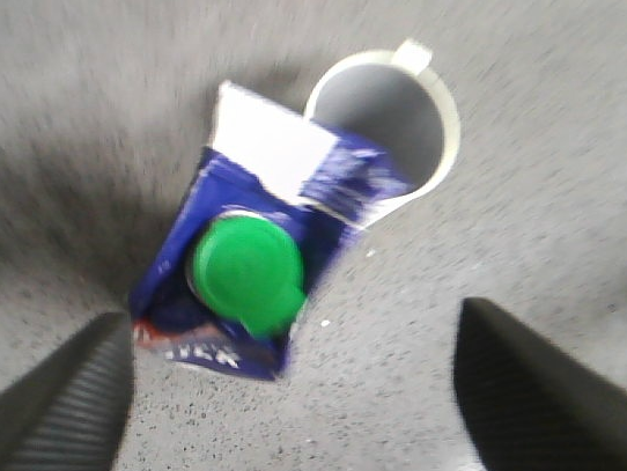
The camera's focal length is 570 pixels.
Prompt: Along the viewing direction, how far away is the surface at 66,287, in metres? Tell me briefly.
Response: In this image, the depth of the surface at 66,287 is roughly 0.353 m.

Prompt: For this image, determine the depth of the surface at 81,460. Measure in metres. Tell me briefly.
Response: The camera sees the surface at 81,460 at a depth of 0.088 m.

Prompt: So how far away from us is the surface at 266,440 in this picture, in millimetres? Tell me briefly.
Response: The camera is separated from the surface at 266,440 by 358 mm.

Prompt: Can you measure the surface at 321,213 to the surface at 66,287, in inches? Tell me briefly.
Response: The real-world distance between the surface at 321,213 and the surface at 66,287 is approximately 8.8 in.

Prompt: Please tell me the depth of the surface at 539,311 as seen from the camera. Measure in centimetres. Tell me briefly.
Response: The distance between the lens and the surface at 539,311 is 40.6 cm.

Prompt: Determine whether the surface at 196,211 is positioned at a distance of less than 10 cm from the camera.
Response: no

